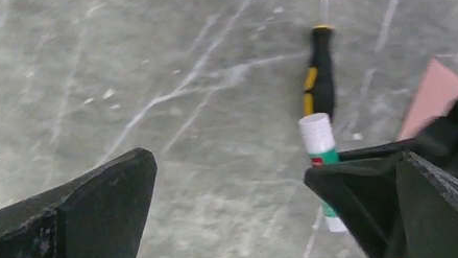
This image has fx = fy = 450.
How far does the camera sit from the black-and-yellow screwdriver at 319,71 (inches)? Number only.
14

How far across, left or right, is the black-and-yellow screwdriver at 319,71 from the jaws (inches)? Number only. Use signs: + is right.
1

